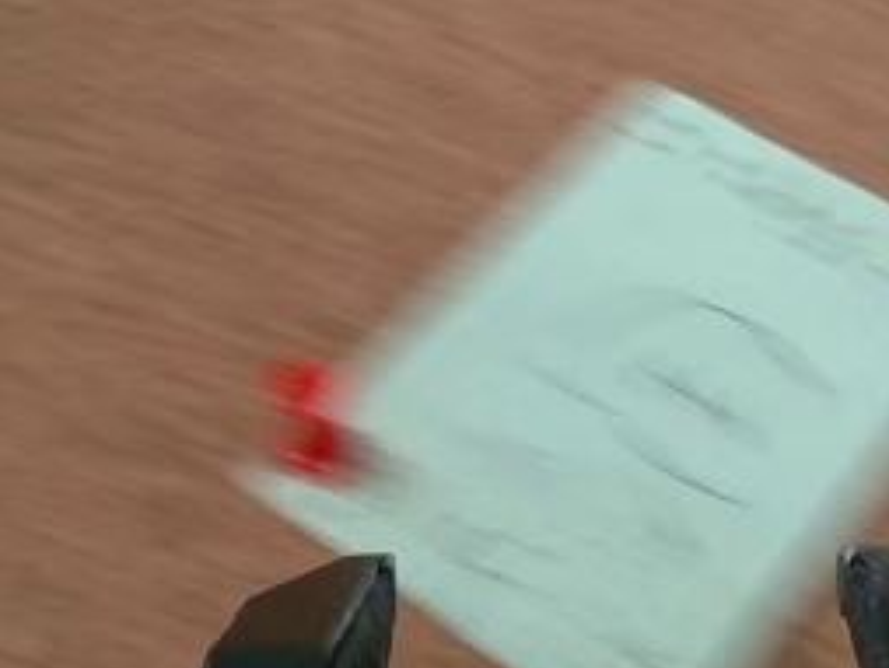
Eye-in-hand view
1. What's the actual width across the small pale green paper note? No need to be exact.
~0.05 metres.
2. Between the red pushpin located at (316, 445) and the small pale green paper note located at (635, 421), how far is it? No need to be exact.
~0.03 metres.
